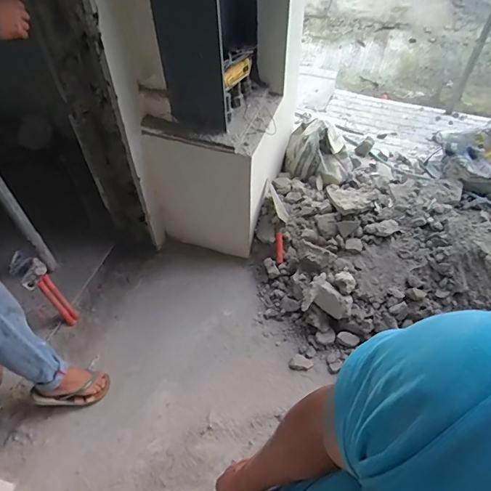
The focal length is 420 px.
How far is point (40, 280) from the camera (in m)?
1.510
